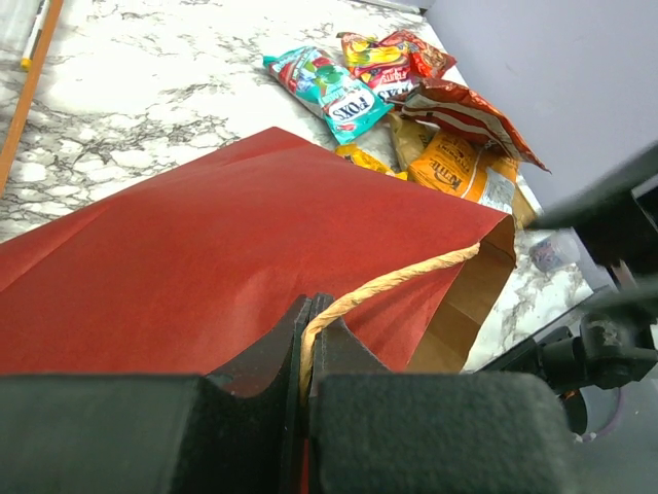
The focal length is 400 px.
Input: Which has more distance from the camera: the paper bag seen at (166, 277) or the yellow packet seen at (465, 170)?
[A] the yellow packet [B] the paper bag
Output: [A] the yellow packet
Input: how long the teal packet seen at (321, 82) is?
[A] 15.6 cm [B] 7.7 cm [C] 31.6 cm [D] 64.0 cm
Output: [A] 15.6 cm
